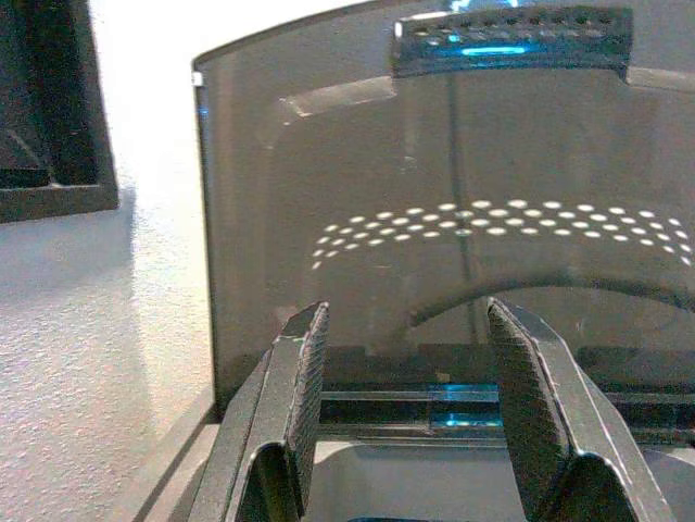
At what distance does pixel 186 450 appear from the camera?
306mm

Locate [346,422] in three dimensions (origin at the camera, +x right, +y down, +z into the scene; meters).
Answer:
(-0.003, 0.128, 0.346)

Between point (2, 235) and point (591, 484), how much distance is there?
0.39 meters

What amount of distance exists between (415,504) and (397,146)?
0.885ft

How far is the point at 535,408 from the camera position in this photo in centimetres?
7.7

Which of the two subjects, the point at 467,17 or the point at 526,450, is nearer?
the point at 526,450

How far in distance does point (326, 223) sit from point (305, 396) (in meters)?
0.26

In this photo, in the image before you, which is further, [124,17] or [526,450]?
[124,17]

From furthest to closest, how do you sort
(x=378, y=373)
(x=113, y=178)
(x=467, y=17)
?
(x=113, y=178)
(x=378, y=373)
(x=467, y=17)

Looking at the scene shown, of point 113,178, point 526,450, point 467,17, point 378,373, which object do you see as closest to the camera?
point 526,450

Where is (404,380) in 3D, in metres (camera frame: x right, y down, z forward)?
(0.043, 0.096, 0.352)

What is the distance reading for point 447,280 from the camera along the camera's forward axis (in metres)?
0.33

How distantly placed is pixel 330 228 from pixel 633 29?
232mm

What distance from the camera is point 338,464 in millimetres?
333

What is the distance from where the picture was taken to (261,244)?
337 millimetres

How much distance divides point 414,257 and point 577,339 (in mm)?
137

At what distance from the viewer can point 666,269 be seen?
308mm

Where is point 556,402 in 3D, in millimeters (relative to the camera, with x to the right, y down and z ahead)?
(33, 23, 71)

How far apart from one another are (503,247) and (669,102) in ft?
0.45

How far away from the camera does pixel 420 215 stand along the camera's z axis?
0.32m

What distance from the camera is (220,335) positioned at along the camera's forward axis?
352 mm

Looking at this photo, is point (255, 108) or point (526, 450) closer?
point (526, 450)

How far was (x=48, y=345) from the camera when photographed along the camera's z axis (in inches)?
14.37
